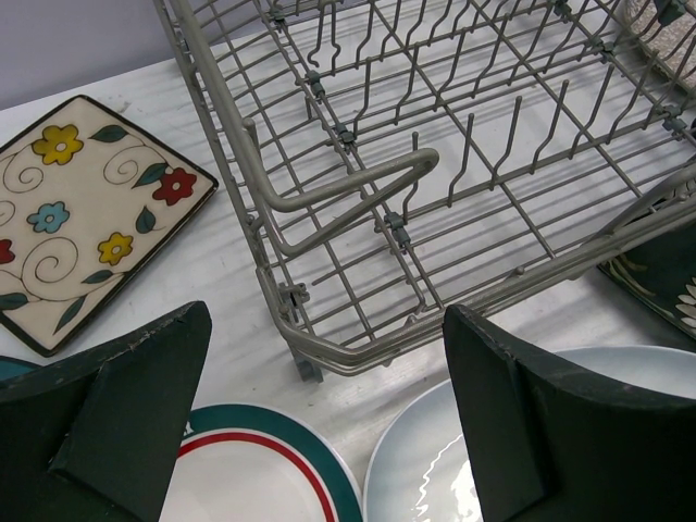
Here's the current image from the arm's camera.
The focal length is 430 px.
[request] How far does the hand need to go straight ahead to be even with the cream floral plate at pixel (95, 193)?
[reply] About 23.1 cm.
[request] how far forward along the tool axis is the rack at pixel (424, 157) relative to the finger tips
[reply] About 4.7 cm.
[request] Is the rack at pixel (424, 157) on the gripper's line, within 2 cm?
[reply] No.
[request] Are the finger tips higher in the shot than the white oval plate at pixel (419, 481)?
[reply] Yes.
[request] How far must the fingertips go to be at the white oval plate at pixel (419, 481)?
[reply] About 21.5 cm.
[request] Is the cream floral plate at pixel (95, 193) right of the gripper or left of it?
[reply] Left.
